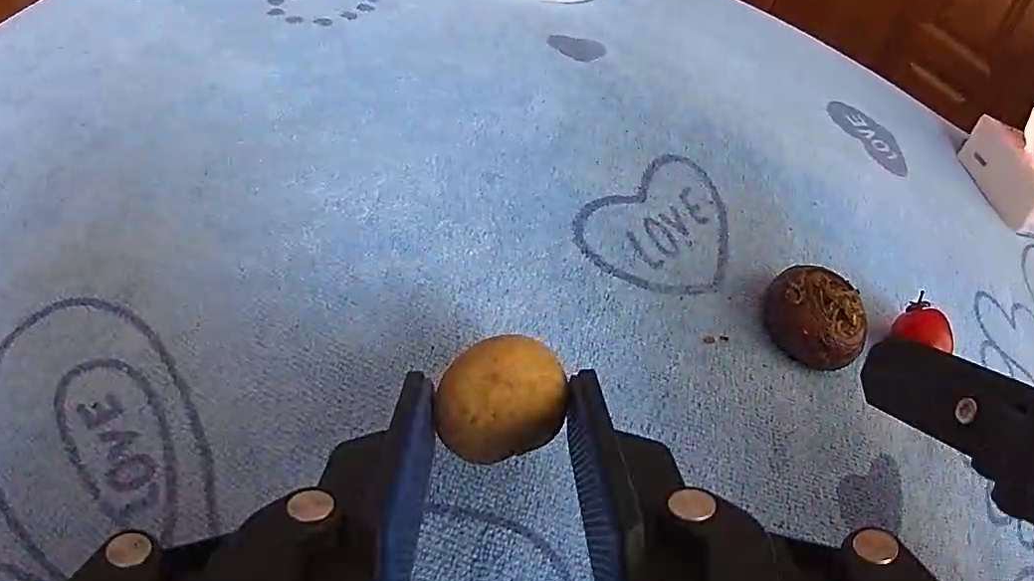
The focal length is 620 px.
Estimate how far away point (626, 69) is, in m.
0.303
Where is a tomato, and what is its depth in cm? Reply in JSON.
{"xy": [924, 323], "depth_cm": 19.4}
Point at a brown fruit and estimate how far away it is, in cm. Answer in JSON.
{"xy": [816, 318], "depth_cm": 18.4}
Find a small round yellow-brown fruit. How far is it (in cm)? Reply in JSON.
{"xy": [501, 399], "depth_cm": 11.4}
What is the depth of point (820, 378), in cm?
18.8
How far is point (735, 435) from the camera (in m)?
0.163
